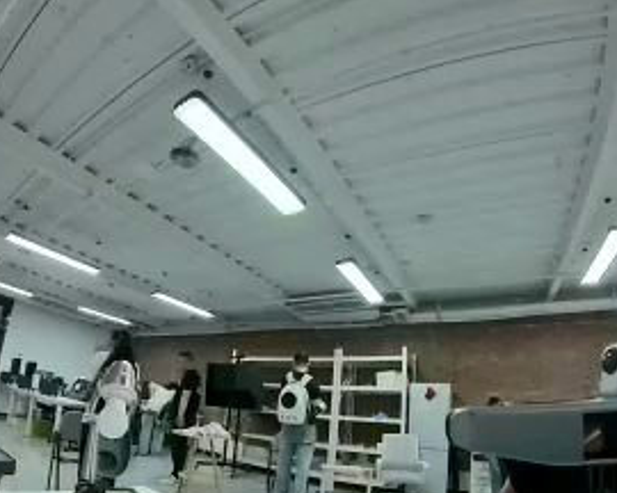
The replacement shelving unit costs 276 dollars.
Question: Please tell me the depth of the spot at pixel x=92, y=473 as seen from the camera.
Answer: 0.50 metres.

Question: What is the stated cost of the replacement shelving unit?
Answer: The stated cost of the replacement shelving unit is 276 dollars.

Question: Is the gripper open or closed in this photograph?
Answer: It cannot be determined from this photograph whether the gripper is open or closed.

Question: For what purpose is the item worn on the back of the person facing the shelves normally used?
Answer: Carrying personal belongings

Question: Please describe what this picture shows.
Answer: The picture shows a spacious indoor workspace with a white ceiling and long light fixtures, beneath which several people stand among tables, shelving and equipment in front of a brick wall.

